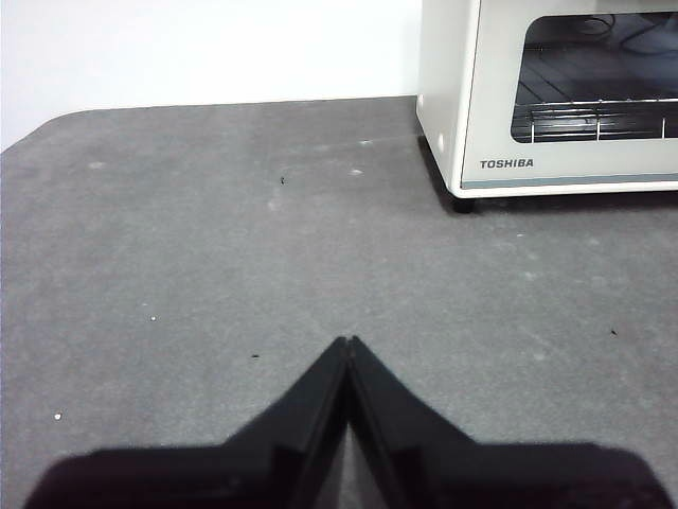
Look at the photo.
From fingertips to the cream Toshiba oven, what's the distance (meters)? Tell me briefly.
About 0.296 m.
